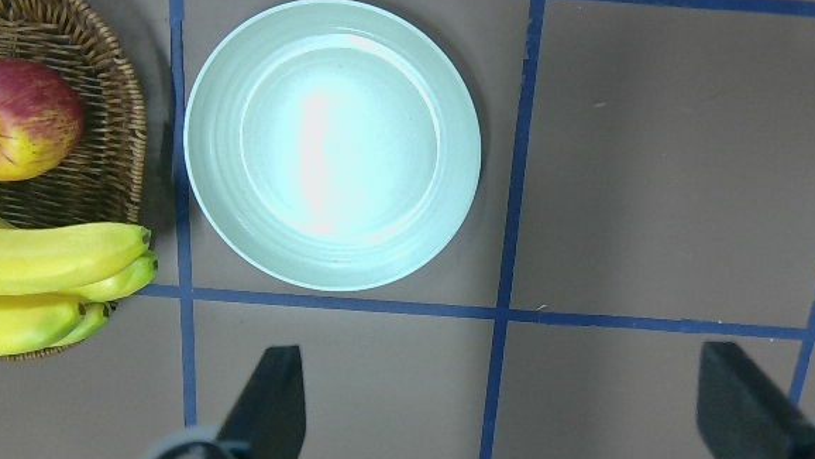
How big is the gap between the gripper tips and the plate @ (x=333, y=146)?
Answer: approximately 319 millimetres
